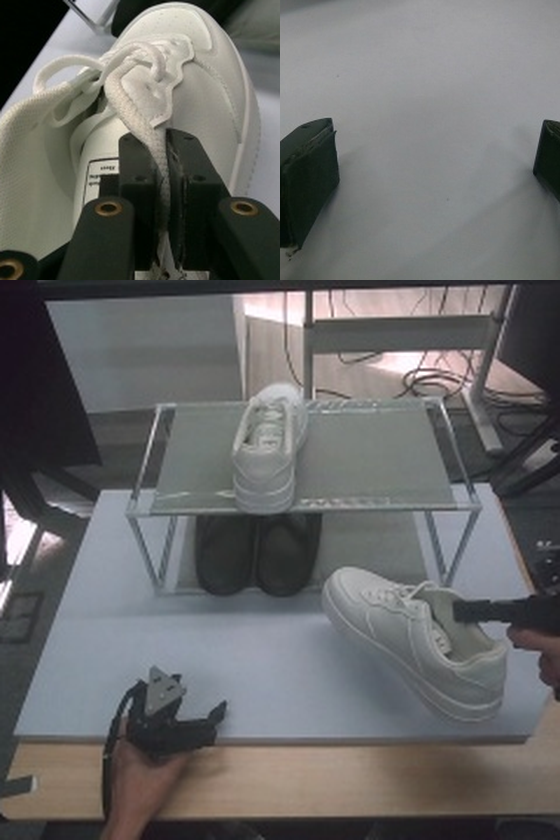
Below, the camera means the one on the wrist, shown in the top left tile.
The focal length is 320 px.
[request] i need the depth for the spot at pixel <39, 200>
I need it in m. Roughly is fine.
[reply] 0.14 m
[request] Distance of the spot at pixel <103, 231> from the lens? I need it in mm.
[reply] 66 mm
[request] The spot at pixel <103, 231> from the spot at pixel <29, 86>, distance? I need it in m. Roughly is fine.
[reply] 0.60 m
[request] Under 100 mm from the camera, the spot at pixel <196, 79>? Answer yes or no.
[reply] no
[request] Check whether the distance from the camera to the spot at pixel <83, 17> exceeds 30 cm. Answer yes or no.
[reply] yes
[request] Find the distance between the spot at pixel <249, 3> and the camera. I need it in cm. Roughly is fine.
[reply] 35 cm
